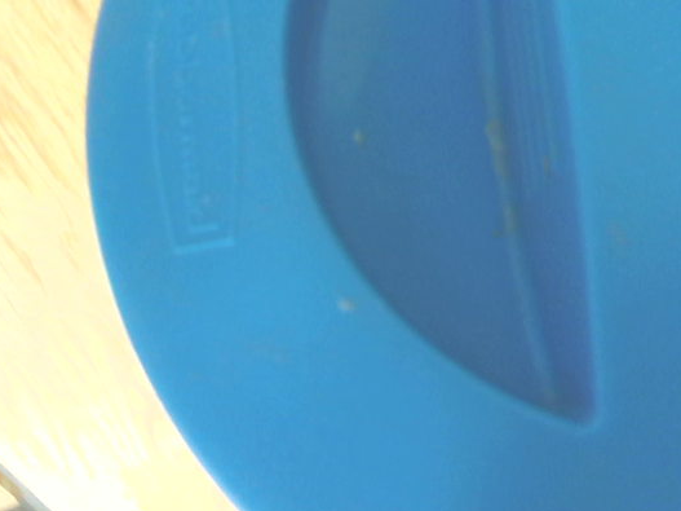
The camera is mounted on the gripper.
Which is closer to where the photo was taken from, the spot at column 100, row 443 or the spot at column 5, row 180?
The spot at column 5, row 180 is closer to the camera.

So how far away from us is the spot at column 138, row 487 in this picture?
About 49.6 cm.

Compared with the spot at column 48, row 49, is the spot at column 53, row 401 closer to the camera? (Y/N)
N

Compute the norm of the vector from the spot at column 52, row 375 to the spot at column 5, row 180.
About 12.4 cm, straight-line.

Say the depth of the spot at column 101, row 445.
I'd say 46.9 cm.

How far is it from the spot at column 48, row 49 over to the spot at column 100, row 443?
The distance is about 24.1 cm.

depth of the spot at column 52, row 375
The depth is 43.6 cm.

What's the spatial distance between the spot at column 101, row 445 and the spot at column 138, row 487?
Roughly 4.5 cm.

